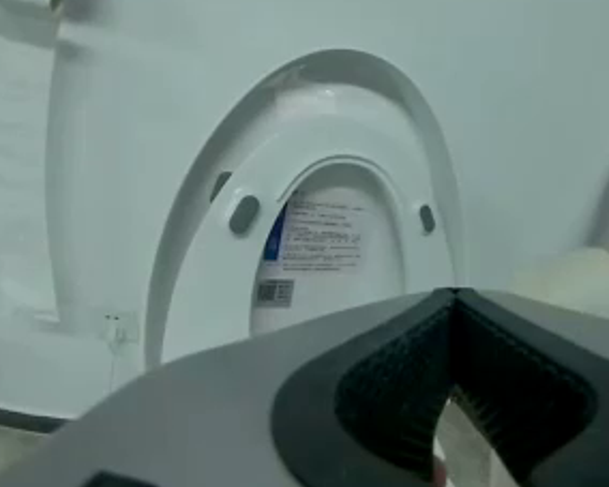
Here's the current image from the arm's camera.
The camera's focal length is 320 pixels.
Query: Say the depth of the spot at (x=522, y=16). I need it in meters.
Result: 0.448 meters.
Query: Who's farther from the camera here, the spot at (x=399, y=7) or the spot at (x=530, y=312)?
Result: The spot at (x=399, y=7).
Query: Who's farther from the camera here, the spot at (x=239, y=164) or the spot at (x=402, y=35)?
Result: The spot at (x=402, y=35).
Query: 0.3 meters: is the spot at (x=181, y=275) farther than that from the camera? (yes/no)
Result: Yes.
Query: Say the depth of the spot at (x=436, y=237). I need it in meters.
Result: 0.468 meters.
